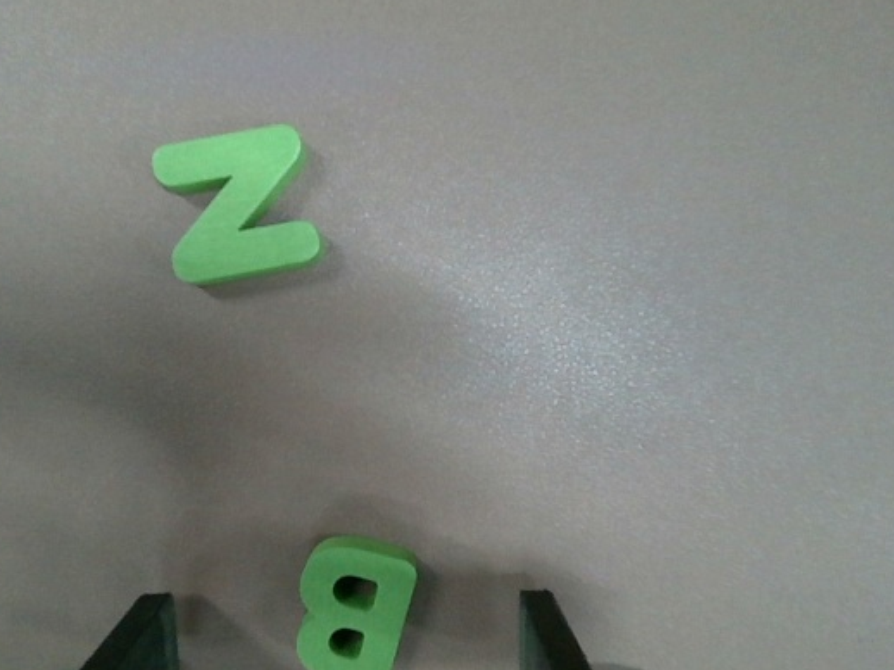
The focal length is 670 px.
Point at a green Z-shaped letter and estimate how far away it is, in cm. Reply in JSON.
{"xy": [252, 166], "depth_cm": 13.8}
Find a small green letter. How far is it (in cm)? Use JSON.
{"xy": [359, 581], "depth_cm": 15.1}
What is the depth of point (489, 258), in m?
0.148
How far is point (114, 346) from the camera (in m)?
0.147
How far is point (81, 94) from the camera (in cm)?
14.3
